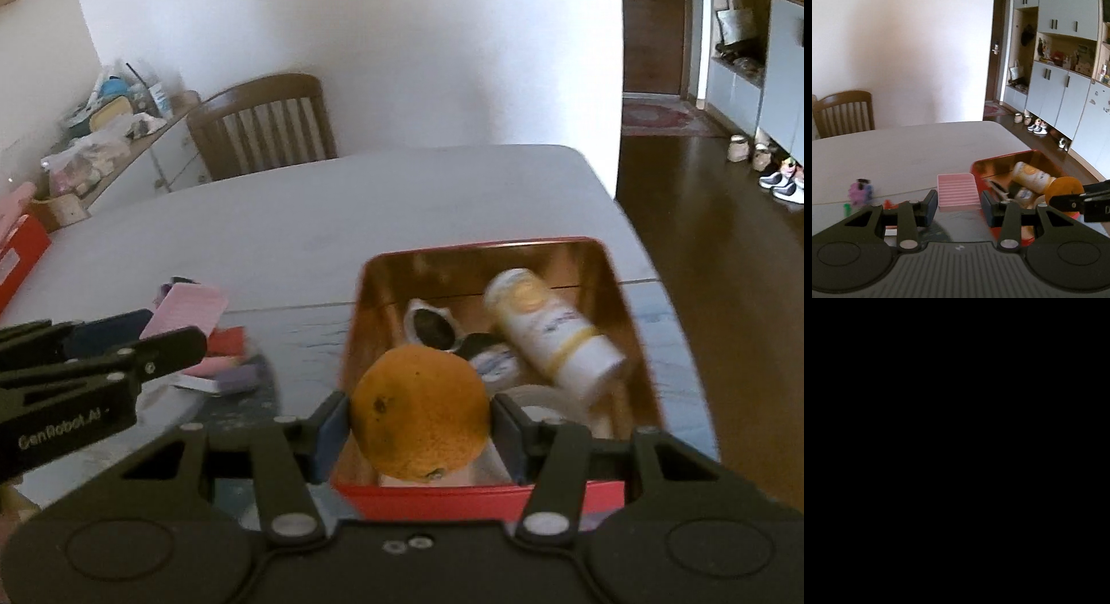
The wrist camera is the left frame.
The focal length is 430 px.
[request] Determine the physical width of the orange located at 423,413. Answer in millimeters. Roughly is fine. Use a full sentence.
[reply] To fit around the orange located at 423,413, the fingers should spread 43 millimetres.
